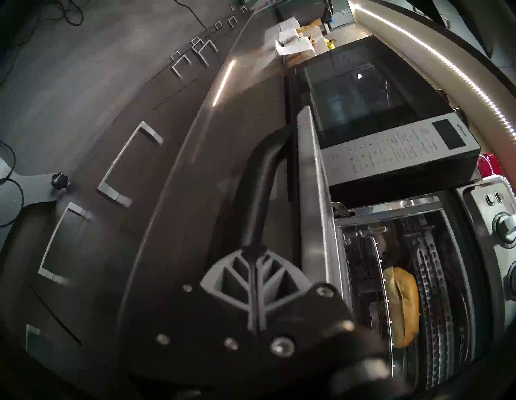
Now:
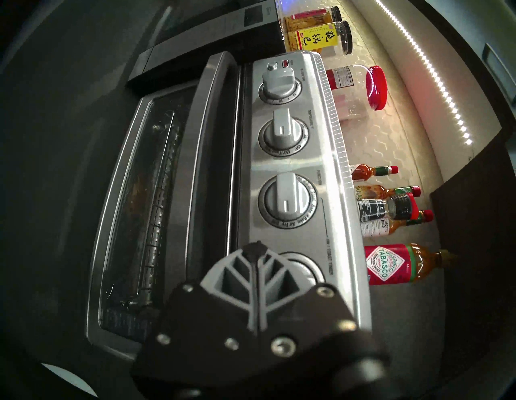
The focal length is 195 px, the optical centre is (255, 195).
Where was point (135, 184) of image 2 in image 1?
hidden
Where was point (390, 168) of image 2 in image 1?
out of view
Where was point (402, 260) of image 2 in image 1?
out of view
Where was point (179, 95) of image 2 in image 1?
[379, 220]
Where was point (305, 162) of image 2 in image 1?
out of view
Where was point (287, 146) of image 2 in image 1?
out of view
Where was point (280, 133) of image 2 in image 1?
out of view
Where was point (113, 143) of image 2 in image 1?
hidden
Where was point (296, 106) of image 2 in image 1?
out of view
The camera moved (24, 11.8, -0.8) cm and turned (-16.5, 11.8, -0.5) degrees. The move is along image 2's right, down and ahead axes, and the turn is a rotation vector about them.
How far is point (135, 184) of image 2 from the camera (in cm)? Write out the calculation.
Same point in image 1: hidden, so can't triangulate
Depth by eye: about 26.4 cm
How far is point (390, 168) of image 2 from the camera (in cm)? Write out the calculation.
Same point in image 1: out of view, so can't triangulate
Depth by eye: about 36.4 cm
